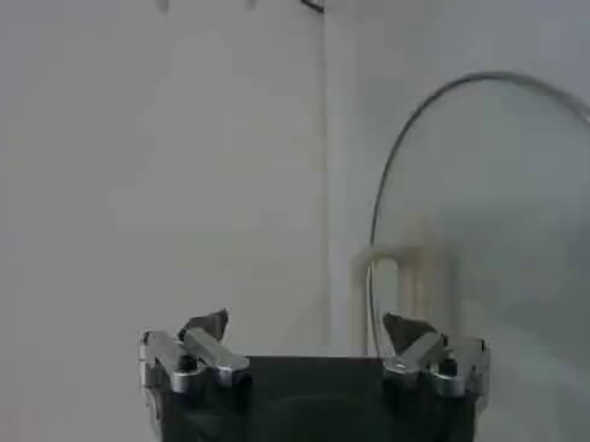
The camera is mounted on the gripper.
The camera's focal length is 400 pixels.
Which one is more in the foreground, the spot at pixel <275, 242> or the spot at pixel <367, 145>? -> the spot at pixel <367, 145>
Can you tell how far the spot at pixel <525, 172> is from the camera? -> about 0.207 m
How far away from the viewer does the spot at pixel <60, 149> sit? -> about 0.508 m
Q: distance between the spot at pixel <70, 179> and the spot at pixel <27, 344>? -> about 0.224 m
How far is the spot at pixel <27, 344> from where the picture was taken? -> about 0.511 m
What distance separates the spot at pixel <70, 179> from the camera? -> about 0.513 m
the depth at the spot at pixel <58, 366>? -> about 0.521 m
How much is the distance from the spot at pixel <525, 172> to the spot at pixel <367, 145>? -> about 0.231 m
